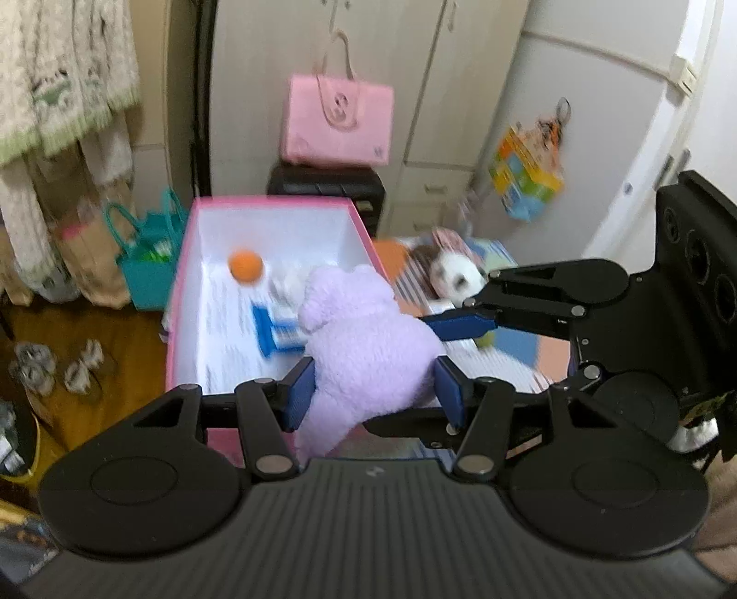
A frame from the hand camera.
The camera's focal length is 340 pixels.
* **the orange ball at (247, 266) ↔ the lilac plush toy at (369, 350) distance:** 32.7 centimeters
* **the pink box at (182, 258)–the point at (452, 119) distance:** 116.4 centimeters
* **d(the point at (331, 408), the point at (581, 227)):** 101.0 centimeters
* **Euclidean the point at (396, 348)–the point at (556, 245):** 103.9 centimeters
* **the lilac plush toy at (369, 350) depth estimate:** 15.1 centimeters
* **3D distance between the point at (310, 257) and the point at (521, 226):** 93.5 centimeters
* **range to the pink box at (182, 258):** 30.8 centimeters
